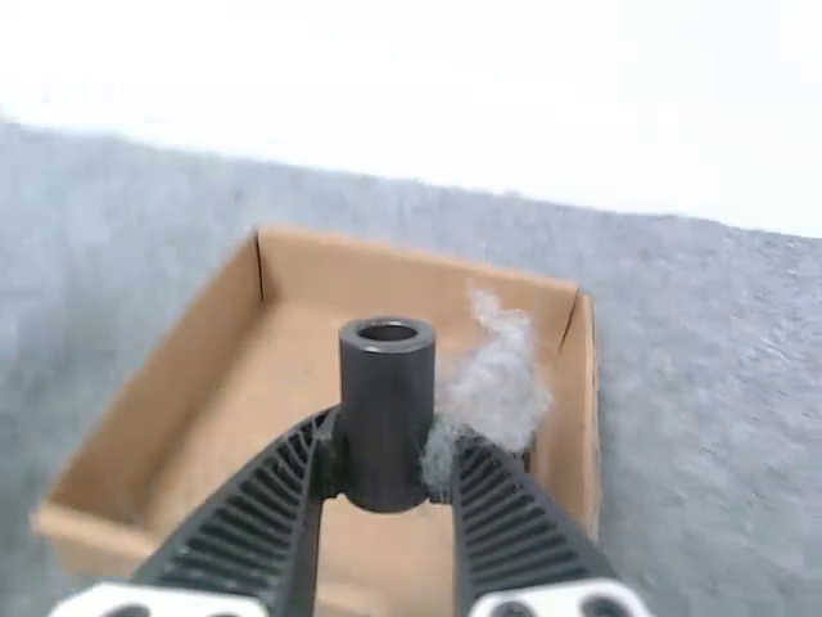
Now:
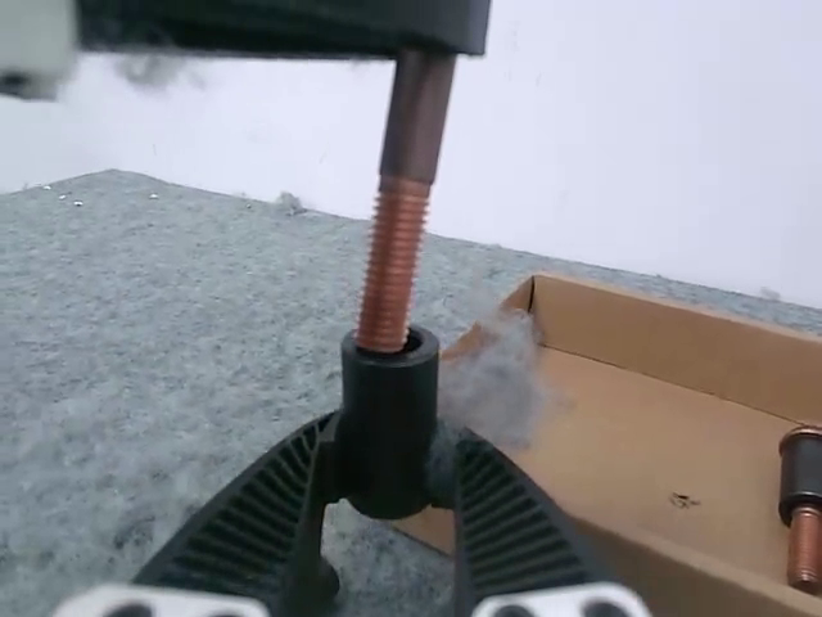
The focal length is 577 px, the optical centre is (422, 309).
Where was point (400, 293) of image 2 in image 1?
moved
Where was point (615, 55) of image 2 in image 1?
out of view
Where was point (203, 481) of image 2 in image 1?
out of view
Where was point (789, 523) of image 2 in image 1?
hidden
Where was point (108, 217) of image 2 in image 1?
out of view
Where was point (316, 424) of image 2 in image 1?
on the gripper
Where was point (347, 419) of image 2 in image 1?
on the gripper
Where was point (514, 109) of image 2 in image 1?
out of view
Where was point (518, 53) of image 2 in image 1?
out of view
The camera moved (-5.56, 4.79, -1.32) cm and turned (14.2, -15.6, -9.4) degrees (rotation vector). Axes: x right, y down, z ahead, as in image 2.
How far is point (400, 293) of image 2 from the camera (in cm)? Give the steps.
In image 1: it moved, so can't triangulate
Estimated depth ≈ 10.2 cm
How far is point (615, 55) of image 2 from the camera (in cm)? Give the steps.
In image 1: out of view, so can't triangulate
Estimated depth ≈ 43.9 cm
